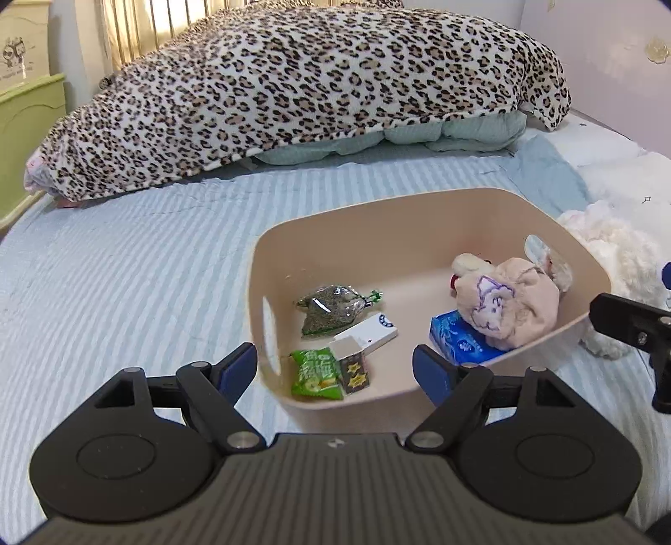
Find the distance between point x=530, y=381 and point x=282, y=317. Measure in millimetres. Just the number.
270
I'm wondering how far point x=146, y=142 is from point x=407, y=350. Measure in millimetres. Just the number.
697
Would you say point x=146, y=142 or point x=304, y=300 is farther from the camera?
point x=146, y=142
Say which is more distant from the camera: point x=177, y=244 or point x=530, y=341.
point x=177, y=244
Determine the distance from point x=177, y=244 to point x=304, y=300. Measure in millimetres. Just the number.
274
Give the depth of point x=282, y=317 relative to the camera. Measure in millimetres. Just the number.
322
I want to know how far point x=530, y=381 is from the camera. Measure in millimetres. Just the number.
79
depth from camera for point x=407, y=350
Measure in millimetres. Just the number.
309
